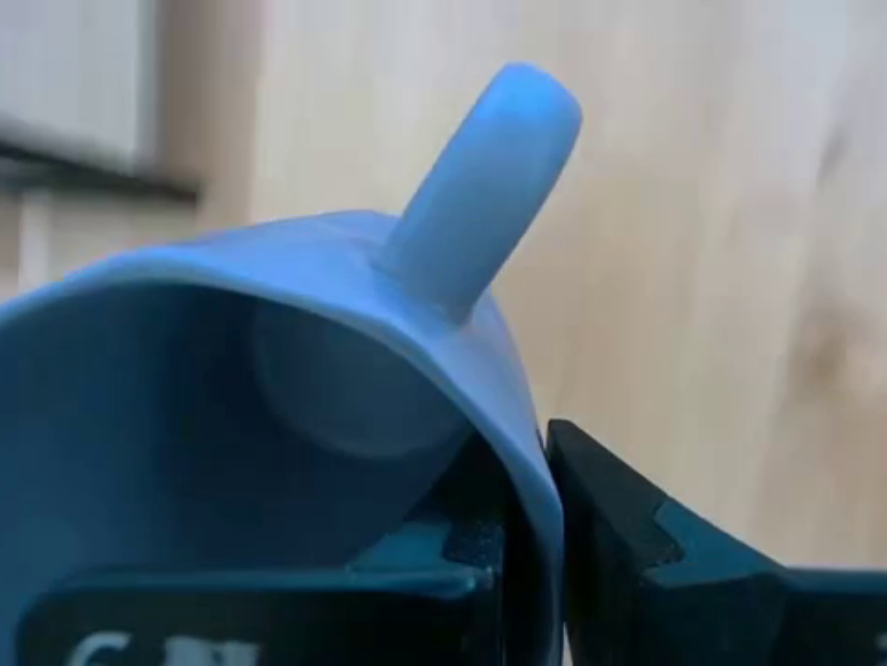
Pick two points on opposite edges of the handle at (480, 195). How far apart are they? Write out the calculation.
True span ~ 3.4 cm
Opposite edges: (415, 297), (555, 81)
Apparent span = sqrt((555 - 415)**2 + (297 - 81)**2) = 257 px
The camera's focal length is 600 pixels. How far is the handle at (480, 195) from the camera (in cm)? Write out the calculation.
Depth = focal length * true span / apparent span = 600 * 3.4 / 257 = 7.9 cm
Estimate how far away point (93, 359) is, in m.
0.102
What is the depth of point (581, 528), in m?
0.076
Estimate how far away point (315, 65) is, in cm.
24.3
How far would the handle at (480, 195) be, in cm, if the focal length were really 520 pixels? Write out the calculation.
Depth = focal length * true span / apparent span = 520 * 3.4 / 257 = 6.9 cm
